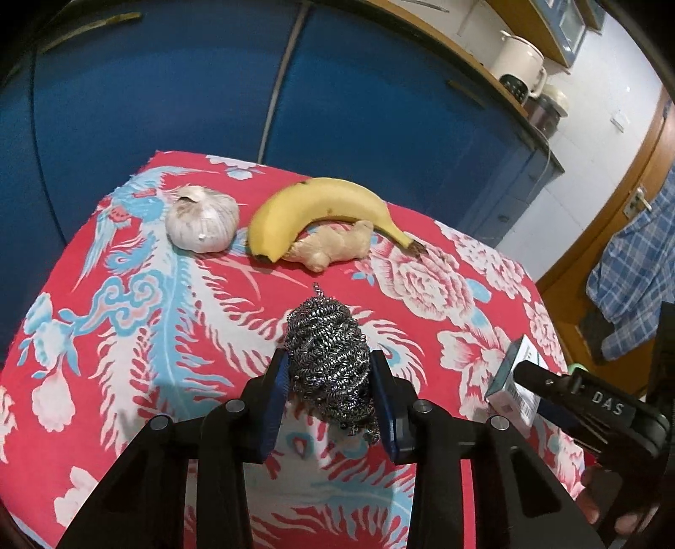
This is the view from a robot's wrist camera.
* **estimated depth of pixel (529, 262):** 102.5 cm
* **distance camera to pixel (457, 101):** 38.5 cm
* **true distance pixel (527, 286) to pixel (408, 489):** 34.4 cm
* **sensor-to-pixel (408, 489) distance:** 11.2 cm
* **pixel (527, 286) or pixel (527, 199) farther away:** pixel (527, 199)
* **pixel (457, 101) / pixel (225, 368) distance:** 58.7 cm
